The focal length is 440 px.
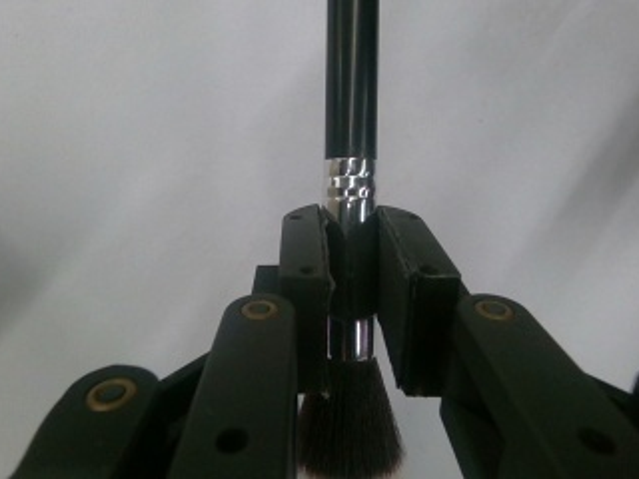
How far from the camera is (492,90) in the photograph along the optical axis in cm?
17.8

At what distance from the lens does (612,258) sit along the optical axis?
0.183 meters

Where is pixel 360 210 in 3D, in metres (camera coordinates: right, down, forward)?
(0.008, -0.006, 0.088)

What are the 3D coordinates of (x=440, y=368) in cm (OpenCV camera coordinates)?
(2.2, 2.4, 8.0)

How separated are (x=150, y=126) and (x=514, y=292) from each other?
0.489 feet

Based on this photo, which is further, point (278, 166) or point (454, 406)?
point (278, 166)

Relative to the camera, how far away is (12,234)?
0.135m

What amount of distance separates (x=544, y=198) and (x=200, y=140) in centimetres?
13.7

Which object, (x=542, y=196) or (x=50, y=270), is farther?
(x=542, y=196)

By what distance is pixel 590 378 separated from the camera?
0.064 metres

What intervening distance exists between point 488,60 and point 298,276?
0.493 feet

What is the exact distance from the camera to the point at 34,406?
13.1cm

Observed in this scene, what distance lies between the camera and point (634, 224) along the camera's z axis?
0.612ft

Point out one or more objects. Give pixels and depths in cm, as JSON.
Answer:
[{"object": "makeup brush", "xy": [352, 150], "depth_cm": 8.5}]

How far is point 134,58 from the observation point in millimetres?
149

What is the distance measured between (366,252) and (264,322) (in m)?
0.029

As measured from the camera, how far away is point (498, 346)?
65mm

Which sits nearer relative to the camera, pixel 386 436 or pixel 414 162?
pixel 386 436
